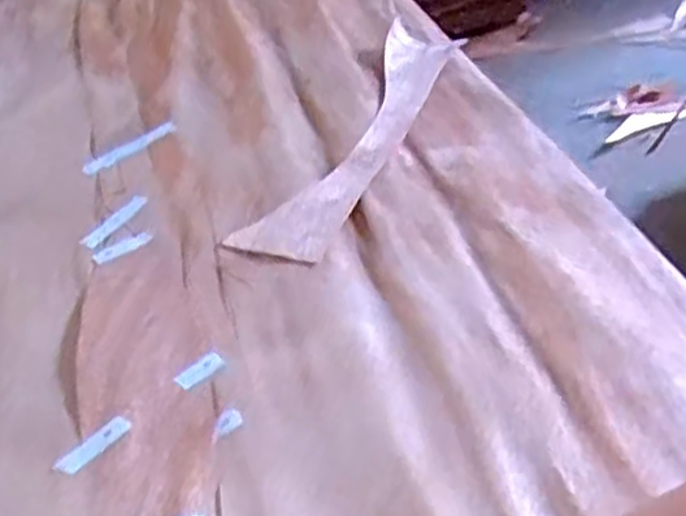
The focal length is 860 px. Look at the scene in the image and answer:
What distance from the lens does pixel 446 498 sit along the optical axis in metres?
0.457

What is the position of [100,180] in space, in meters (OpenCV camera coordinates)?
(-0.194, -0.063, 0.692)

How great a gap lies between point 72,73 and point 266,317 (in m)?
0.392

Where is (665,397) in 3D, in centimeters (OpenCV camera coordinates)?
(19.2, 8.3, 50.4)

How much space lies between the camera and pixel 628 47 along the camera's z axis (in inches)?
92.31

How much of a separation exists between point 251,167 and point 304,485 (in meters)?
0.298

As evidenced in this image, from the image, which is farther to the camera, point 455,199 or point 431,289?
point 455,199

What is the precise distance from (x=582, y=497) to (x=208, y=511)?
19.9cm

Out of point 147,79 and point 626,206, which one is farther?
point 626,206

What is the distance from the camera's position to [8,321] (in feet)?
1.888

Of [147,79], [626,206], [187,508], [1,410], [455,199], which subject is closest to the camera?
[187,508]

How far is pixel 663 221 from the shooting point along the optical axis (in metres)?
2.046

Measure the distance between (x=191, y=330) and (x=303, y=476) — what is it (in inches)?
5.11

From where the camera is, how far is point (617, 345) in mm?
533

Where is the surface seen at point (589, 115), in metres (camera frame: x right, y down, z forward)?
(0.590, -0.342, 2.037)

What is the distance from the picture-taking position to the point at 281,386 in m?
0.521

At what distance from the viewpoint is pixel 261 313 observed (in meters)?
0.562

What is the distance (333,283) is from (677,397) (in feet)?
0.747

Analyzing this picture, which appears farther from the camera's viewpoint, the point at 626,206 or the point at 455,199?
the point at 626,206

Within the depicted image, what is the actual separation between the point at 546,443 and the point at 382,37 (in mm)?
497

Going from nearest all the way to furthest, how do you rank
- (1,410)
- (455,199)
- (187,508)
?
(187,508)
(1,410)
(455,199)

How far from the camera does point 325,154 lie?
710 mm

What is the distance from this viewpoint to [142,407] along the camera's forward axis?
1.674ft
